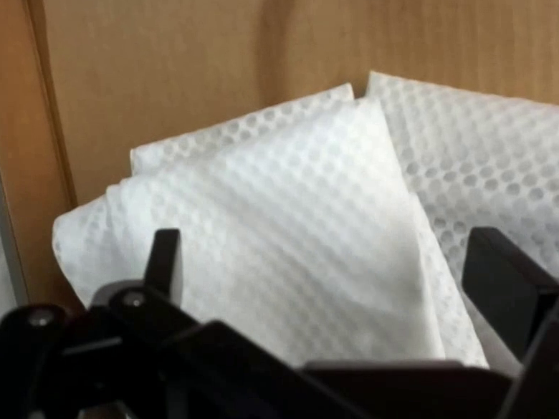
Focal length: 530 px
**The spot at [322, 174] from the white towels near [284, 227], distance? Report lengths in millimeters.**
about 26 millimeters

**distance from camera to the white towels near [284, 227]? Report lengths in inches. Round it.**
about 8 inches

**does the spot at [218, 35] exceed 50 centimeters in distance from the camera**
nope

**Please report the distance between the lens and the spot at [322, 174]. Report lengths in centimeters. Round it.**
about 21 centimeters

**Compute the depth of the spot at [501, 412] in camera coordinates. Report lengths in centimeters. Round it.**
about 8 centimeters

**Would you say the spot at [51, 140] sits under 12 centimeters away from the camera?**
nope

